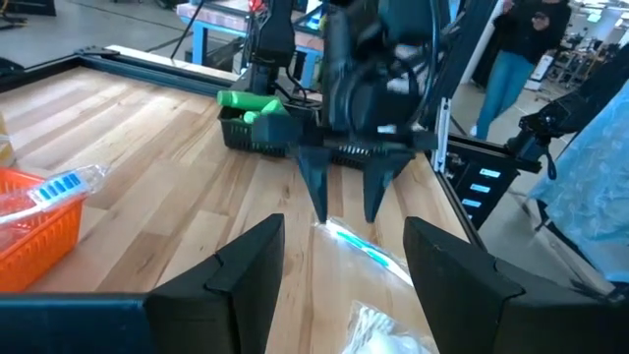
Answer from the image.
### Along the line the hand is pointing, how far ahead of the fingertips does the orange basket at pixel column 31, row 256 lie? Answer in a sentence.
Along the tool axis, the orange basket at pixel column 31, row 256 sits beyond the tool tip by 0.109 m.

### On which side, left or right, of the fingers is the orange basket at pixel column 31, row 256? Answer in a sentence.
Relative to the end effector, the orange basket at pixel column 31, row 256 falls on the left.

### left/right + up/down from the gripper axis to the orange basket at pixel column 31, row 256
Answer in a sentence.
The sideways and vertical offset from the gripper's axis to the orange basket at pixel column 31, row 256 is 0.228 m left and 0.082 m down.

